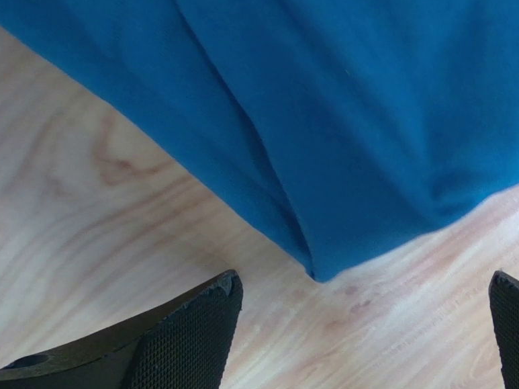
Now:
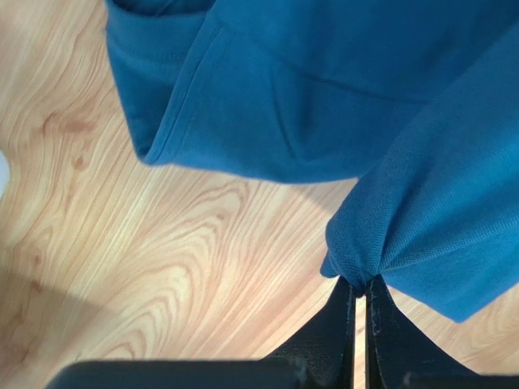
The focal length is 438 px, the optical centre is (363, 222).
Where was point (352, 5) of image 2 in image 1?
[104, 61]
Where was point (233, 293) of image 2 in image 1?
out of view
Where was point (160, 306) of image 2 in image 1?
out of view
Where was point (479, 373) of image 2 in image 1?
on the gripper
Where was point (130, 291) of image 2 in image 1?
out of view
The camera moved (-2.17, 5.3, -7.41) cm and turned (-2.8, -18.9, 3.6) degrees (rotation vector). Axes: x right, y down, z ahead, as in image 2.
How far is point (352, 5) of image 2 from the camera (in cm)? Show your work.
In image 1: (104, 61)
Lens distortion: small
Without the rotation = (104, 61) rotated by (2.8, 18.9, -3.6) degrees = (261, 69)
Disparity in x = 261 − 352 = -91 px
Pixels from centre = 261 − 363 = -102 px
Depth = (focal length × move right − pixels from centre × move ahead) / disparity = (438 × (-2.17) − (-102) × (-7.41)) / (-91) = (-950.46 − 755.82) / (-91) = -1706.28 / (-91) = 18.8 cm
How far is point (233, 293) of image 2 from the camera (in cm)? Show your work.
In image 1: out of view, so can't triangulate
Estimated depth ≈ 28.1 cm
